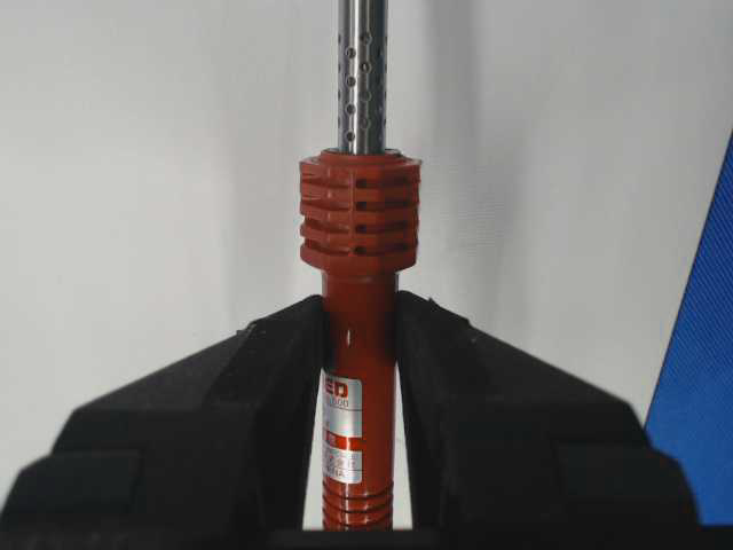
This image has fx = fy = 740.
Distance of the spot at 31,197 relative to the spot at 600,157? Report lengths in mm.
159 mm

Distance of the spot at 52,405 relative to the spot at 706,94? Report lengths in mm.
215 mm

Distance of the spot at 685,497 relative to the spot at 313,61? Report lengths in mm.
147 mm

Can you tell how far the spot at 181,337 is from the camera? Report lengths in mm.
225 mm

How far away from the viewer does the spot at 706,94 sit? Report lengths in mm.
212 mm

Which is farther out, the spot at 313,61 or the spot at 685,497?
The spot at 313,61

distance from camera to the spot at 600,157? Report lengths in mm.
217 mm

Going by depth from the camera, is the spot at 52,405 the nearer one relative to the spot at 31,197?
No

